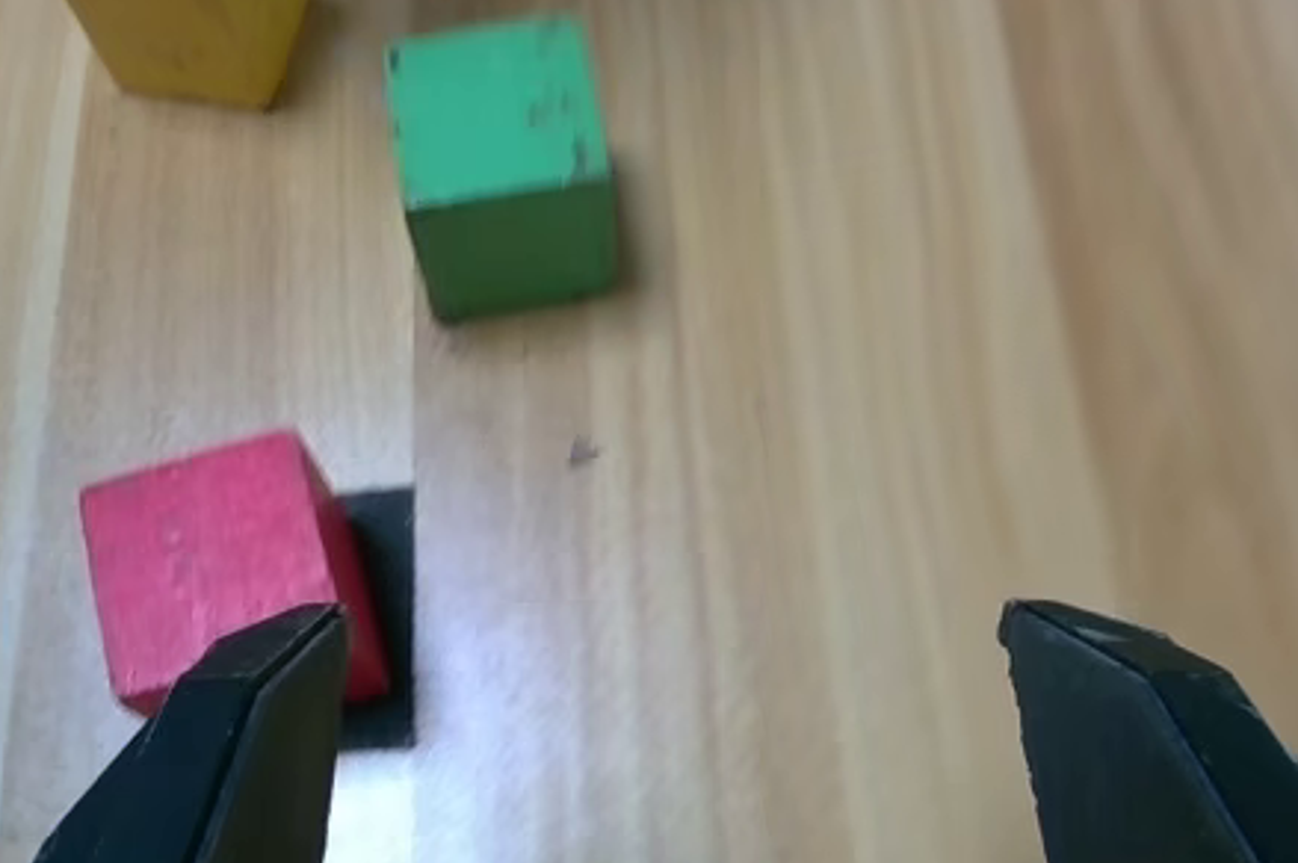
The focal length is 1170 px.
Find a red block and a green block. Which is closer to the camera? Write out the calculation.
Red block: pixel (226, 539), depth ≈ 19.5 cm
Green block: pixel (507, 187), depth ≈ 21.8 cm
Comparison: 19.5 < 21.8
Answer: red block
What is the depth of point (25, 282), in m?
0.257
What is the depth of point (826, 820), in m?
0.211
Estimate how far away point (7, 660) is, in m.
0.228
